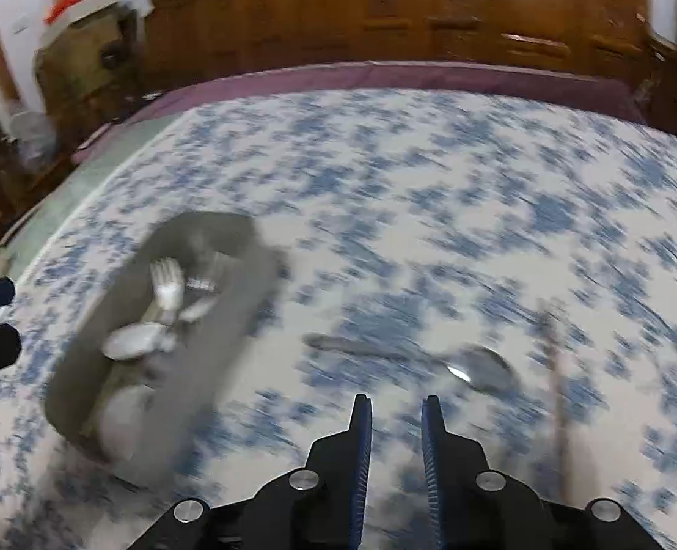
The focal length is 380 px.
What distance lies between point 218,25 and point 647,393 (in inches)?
69.62

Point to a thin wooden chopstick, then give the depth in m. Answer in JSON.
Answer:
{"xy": [555, 368], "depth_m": 0.203}

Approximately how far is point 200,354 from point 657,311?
329mm

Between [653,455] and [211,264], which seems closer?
[653,455]

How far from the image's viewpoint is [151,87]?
5.352ft

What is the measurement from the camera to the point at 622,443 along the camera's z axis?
158mm

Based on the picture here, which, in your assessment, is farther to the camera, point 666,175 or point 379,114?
point 379,114

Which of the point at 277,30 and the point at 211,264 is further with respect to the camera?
the point at 277,30

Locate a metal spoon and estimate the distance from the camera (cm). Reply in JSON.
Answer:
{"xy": [481, 368], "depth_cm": 21.7}

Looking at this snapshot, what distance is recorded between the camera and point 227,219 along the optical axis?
0.301m

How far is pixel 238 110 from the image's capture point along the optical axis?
64.6cm

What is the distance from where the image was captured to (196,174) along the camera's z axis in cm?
49.4

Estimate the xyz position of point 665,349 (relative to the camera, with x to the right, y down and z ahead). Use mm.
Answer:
(227, 47, 186)

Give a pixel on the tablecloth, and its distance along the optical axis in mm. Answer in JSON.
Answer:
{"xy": [521, 209], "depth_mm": 310}

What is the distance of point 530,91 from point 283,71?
85.6cm

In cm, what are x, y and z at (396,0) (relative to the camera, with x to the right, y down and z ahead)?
(14.4, -89.9, 97.8)

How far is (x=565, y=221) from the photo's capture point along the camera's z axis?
0.290 m

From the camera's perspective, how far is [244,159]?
1.594ft

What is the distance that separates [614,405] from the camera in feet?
0.573

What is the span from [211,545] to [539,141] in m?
0.478
